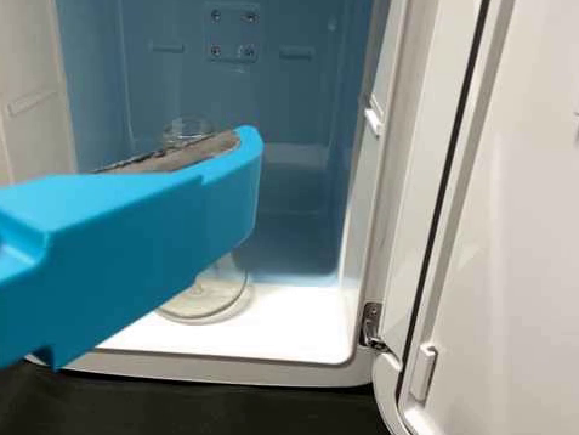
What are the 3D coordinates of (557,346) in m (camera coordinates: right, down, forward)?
(0.112, 0.054, 0.232)

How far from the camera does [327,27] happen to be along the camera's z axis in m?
0.450

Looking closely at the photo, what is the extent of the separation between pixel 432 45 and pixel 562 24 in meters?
0.063

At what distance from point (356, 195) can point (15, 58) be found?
231mm

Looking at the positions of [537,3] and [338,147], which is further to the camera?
[338,147]

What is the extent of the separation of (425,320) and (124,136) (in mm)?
322

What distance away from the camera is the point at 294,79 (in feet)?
1.533

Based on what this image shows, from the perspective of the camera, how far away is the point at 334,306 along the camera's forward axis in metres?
0.433

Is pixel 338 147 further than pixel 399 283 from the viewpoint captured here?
Yes

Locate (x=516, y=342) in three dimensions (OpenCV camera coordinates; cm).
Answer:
(10.4, 5.7, 25.2)

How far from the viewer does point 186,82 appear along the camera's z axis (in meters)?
0.469

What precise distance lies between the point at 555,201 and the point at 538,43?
0.206 ft

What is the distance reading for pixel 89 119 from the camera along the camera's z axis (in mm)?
409

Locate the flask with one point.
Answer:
(205, 298)

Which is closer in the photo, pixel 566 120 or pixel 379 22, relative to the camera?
pixel 566 120

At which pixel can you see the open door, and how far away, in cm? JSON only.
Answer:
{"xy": [551, 222], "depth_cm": 22.3}

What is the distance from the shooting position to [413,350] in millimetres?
311

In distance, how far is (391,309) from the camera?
1.057ft

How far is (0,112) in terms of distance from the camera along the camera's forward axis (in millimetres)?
300
